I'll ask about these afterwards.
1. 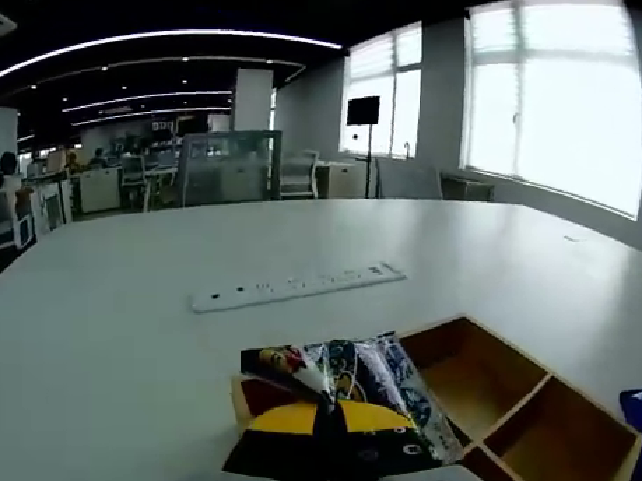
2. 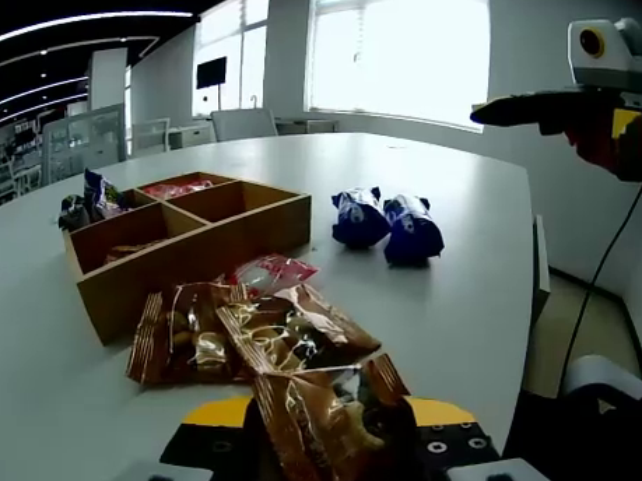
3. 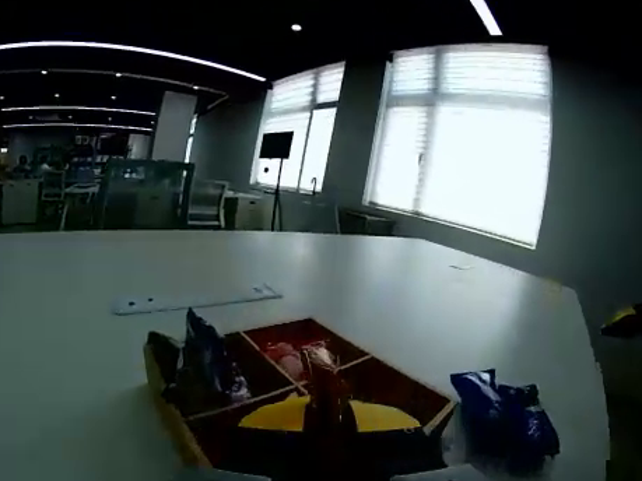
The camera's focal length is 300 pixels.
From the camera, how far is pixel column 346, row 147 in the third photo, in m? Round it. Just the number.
3.15
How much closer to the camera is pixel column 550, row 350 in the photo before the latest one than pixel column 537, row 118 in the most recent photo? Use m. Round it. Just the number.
0.65
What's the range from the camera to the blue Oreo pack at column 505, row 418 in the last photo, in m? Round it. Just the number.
0.19
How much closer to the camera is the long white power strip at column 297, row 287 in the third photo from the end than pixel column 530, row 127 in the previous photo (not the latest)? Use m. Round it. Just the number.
1.24
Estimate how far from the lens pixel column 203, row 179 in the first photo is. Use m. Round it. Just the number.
1.12
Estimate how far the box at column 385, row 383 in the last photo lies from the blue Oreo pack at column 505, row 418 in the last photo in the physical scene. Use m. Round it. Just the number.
0.13
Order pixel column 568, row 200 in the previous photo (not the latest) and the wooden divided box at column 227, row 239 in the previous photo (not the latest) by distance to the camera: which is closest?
wooden divided box at column 227, row 239 in the previous photo (not the latest)
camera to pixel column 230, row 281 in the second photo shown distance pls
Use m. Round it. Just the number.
0.18
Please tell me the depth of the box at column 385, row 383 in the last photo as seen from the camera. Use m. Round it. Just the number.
0.26
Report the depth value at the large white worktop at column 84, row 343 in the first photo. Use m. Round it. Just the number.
0.21
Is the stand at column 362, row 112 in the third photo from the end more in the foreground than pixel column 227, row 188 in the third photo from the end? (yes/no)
no
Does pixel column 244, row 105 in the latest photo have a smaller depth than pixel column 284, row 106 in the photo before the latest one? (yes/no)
no
